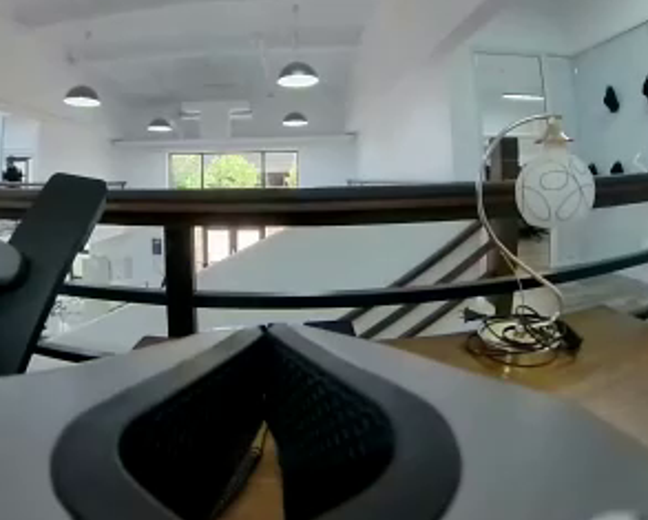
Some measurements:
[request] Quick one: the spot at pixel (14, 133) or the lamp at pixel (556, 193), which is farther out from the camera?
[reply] The spot at pixel (14, 133), I'd say.
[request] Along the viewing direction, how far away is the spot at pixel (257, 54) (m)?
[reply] About 4.73m from the camera.
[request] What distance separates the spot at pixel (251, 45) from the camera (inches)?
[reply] 177in or so.
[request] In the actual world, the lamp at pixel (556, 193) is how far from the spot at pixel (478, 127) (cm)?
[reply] It comes to 321cm.
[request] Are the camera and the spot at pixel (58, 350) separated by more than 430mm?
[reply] Yes
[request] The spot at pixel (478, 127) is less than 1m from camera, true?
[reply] No
